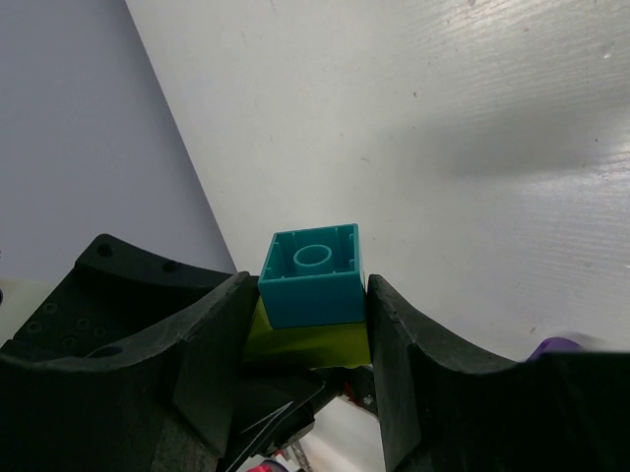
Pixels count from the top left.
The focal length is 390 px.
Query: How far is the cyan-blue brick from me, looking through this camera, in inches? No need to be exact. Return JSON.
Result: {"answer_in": 5}
